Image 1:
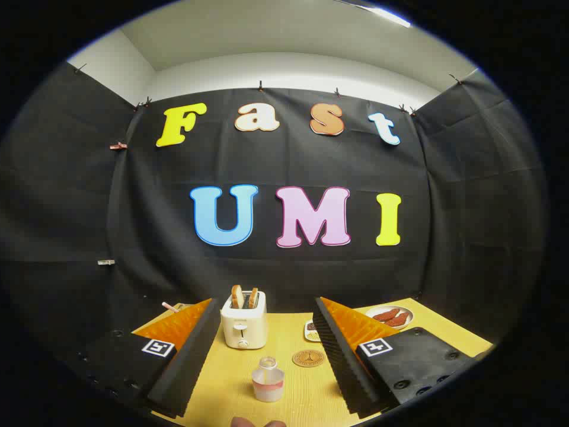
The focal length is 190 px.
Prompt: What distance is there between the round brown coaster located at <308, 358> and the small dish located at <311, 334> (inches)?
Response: 5.4 inches

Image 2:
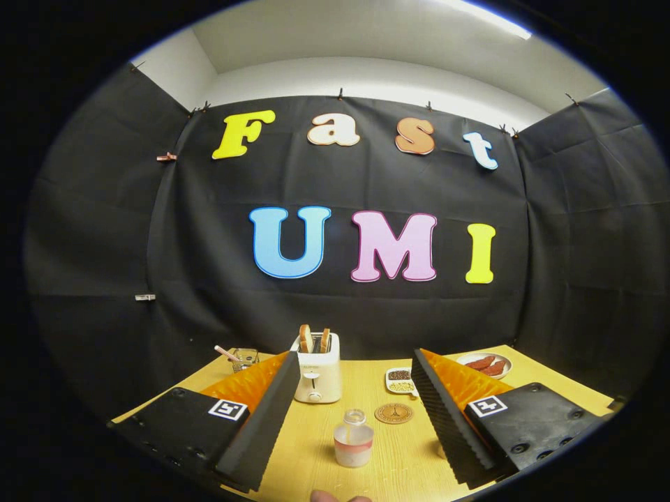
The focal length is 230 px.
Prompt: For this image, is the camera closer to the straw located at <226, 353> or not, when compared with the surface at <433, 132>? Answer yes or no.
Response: yes

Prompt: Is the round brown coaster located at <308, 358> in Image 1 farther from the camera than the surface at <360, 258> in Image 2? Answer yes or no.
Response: no

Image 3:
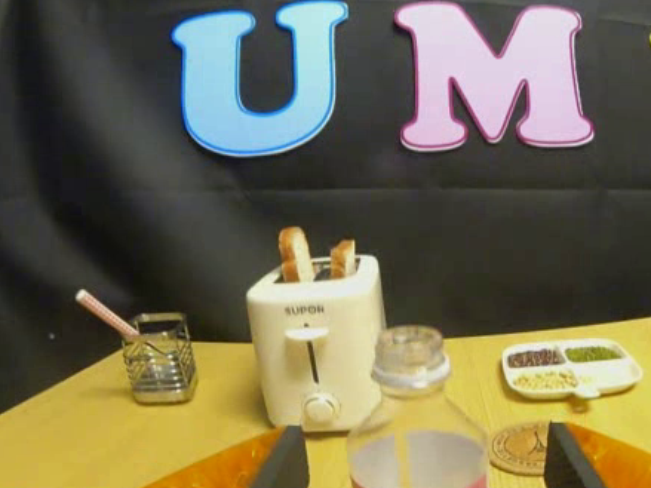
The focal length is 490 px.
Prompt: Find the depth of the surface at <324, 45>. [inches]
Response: 29.6 inches

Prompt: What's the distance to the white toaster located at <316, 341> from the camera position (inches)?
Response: 16.8 inches

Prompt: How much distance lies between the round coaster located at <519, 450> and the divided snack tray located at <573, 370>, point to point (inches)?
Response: 6.7 inches

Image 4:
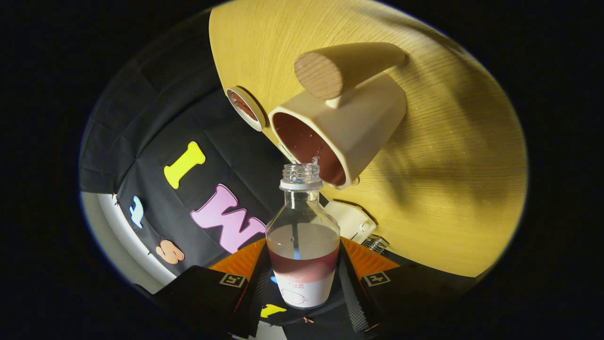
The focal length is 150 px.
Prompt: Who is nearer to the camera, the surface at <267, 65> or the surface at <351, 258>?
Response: the surface at <351, 258>

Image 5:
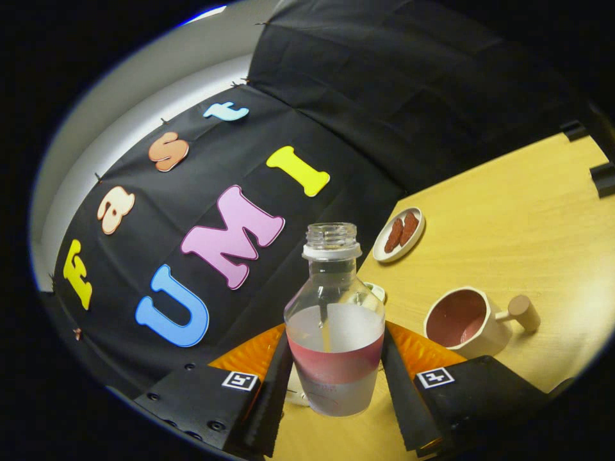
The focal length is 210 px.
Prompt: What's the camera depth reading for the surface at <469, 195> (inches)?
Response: 18.2 inches

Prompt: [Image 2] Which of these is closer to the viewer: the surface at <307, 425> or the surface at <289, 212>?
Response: the surface at <307, 425>

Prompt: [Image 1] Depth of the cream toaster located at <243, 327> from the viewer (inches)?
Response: 16.9 inches

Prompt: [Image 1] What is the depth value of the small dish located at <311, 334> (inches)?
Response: 21.0 inches

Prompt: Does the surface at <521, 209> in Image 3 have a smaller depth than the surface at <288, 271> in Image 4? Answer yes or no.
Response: no

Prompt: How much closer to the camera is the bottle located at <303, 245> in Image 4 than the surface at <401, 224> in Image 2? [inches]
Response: 29.9 inches

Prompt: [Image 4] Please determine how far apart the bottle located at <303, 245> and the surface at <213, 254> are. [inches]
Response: 33.4 inches

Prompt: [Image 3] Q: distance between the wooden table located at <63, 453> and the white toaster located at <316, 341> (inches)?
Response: 12.1 inches

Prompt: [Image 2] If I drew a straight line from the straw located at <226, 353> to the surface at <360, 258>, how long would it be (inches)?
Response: 22.9 inches

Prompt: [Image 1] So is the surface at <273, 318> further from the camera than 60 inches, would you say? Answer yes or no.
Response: no

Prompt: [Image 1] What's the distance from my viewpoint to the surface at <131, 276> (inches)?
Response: 28.1 inches

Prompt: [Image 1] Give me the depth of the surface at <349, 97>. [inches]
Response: 40.3 inches

